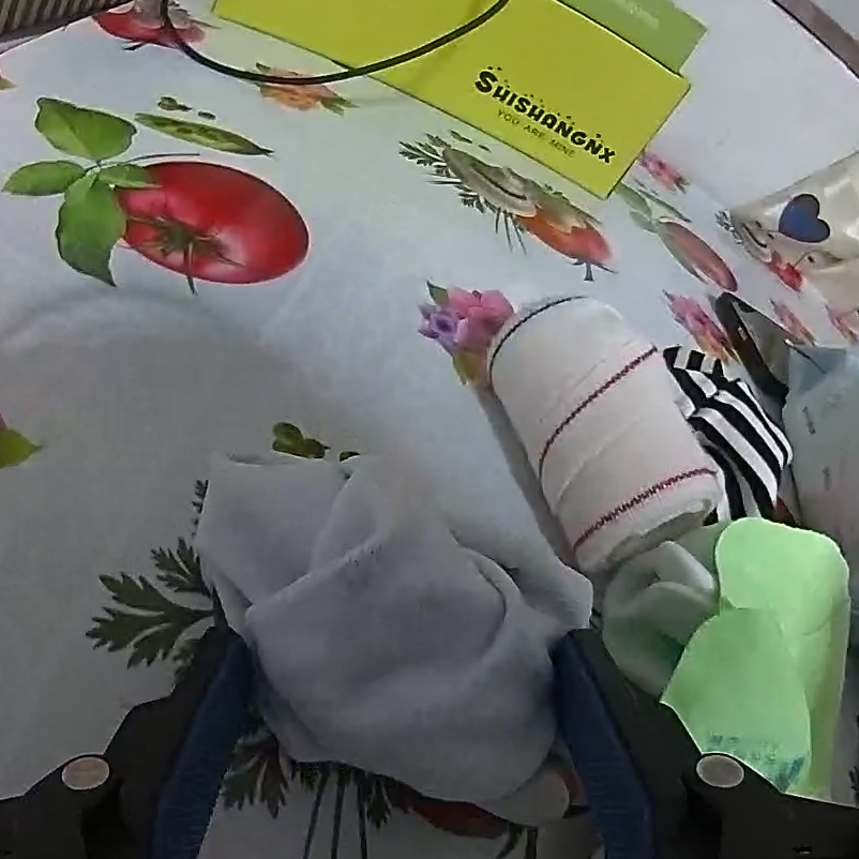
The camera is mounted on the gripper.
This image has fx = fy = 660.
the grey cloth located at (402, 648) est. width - 6.6 centimeters
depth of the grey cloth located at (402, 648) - 10.7 centimeters
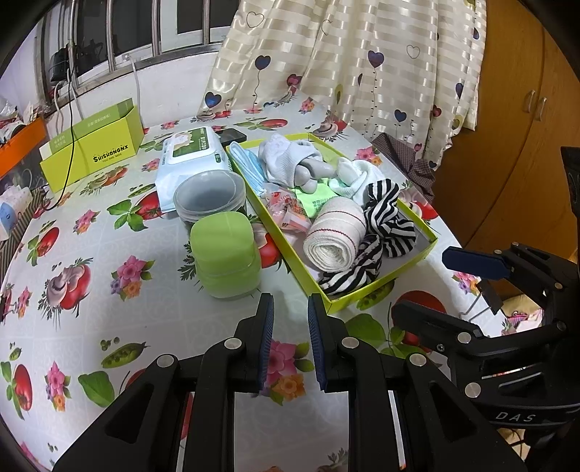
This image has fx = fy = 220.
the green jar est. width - 4.5 centimeters
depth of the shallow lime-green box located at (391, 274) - 18.1 centimeters
